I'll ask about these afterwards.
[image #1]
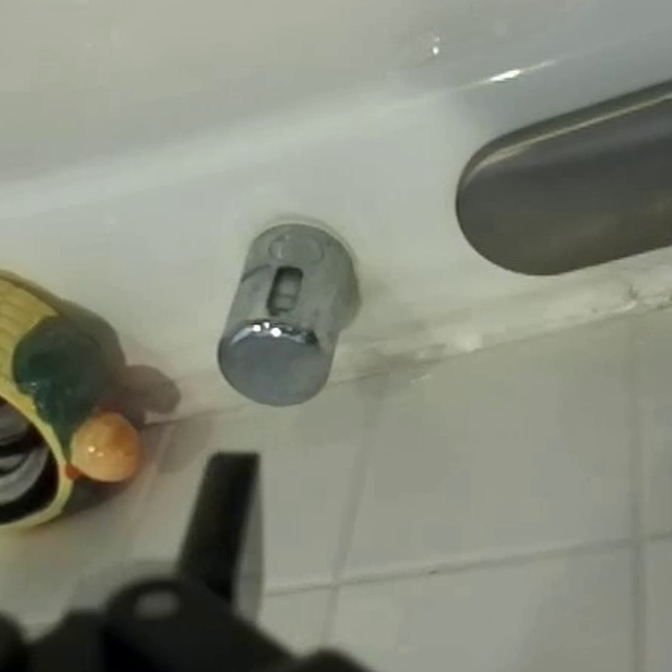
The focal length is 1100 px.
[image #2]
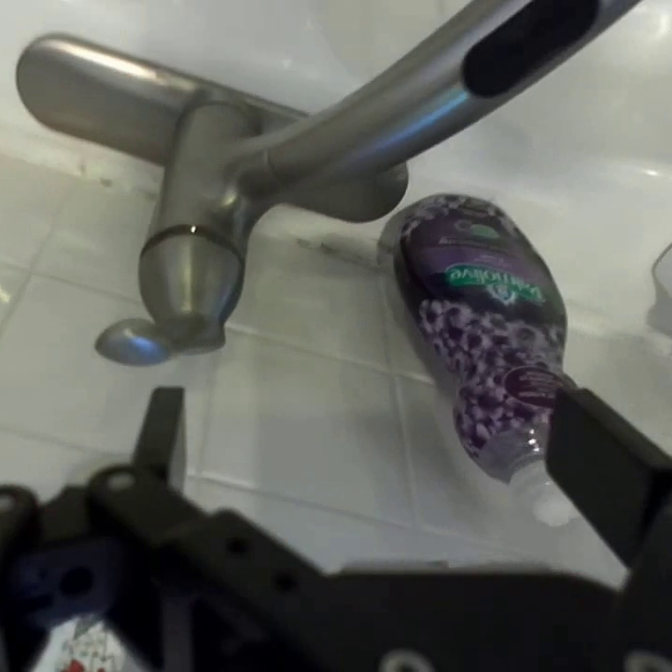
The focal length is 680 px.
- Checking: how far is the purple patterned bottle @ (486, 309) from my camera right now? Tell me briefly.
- I'd estimate 37.2 cm.
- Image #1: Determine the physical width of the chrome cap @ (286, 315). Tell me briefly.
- Looks like 4.2 cm.
